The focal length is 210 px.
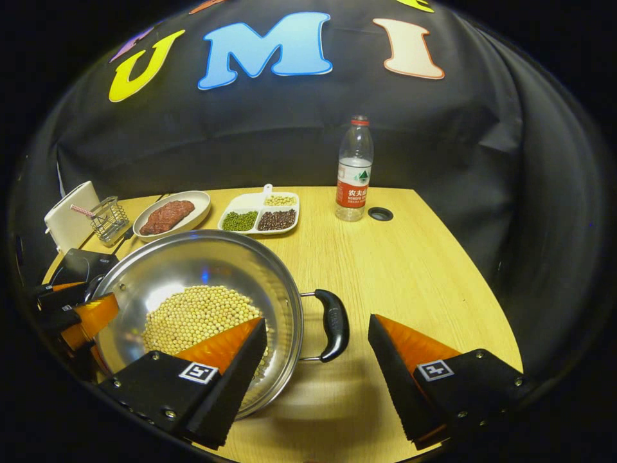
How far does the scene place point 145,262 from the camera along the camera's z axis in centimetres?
22.0

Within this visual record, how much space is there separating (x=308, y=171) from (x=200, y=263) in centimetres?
37.8

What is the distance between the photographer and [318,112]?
41.7 cm

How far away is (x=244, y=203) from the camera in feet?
1.469

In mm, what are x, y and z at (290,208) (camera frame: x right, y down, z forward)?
(-38, -55, 423)

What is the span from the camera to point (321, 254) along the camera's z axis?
32.3 cm

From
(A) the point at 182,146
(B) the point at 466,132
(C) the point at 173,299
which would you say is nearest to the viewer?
(C) the point at 173,299

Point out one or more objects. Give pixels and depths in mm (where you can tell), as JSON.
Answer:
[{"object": "pale wooden table", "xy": [416, 270], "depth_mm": 283}, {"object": "water bottle", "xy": [354, 170]}]

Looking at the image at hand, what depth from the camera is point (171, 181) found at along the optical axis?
1.760ft

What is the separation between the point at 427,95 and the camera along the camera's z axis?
1.122ft

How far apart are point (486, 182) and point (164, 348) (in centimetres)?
80.4

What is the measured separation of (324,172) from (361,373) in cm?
49.2

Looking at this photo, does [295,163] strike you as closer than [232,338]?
No

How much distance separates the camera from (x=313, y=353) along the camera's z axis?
0.188 meters

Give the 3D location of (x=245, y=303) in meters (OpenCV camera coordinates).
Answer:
(-0.076, 0.098, 0.226)

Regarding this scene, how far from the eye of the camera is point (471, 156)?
16.19 inches

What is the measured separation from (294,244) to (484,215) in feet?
1.902

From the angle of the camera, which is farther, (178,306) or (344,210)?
(344,210)
